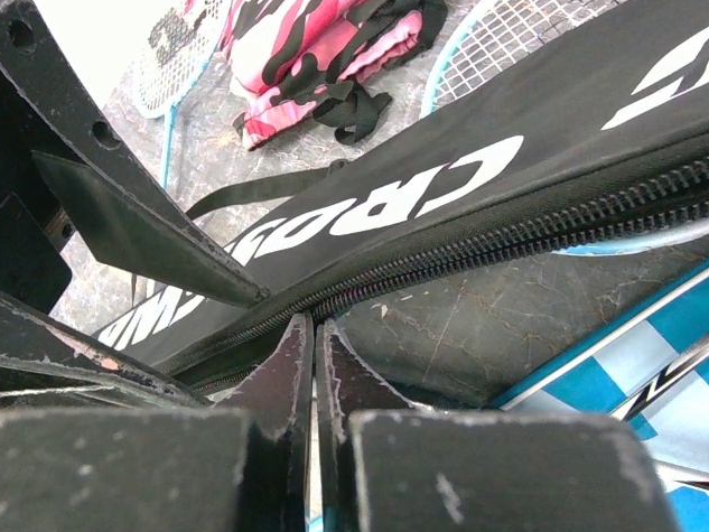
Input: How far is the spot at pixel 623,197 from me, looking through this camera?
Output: It's 10.7 cm away.
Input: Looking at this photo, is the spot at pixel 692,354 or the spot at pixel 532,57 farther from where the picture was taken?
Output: The spot at pixel 532,57 lies farther out.
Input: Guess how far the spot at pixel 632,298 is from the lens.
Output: Looks like 24.1 cm.
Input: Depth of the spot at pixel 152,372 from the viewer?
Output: It's 14.0 cm away.
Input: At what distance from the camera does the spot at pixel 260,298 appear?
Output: Around 17.0 cm.
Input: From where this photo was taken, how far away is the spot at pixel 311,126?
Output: Roughly 38.7 cm.
